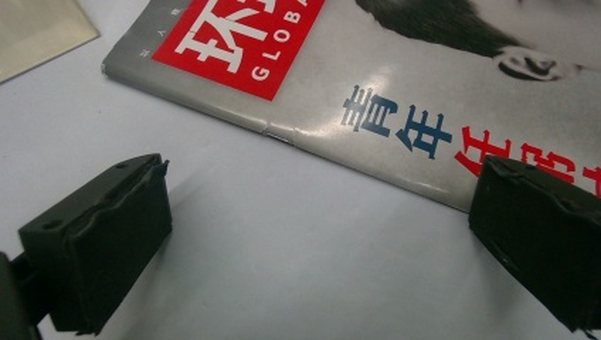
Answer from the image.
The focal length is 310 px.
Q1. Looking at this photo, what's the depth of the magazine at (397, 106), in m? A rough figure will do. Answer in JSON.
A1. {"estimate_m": 0.11}

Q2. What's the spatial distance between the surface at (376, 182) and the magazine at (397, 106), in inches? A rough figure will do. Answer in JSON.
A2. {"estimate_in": 1}

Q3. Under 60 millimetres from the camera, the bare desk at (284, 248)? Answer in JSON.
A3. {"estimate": false}

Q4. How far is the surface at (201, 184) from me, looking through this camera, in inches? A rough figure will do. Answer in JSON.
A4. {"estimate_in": 4}

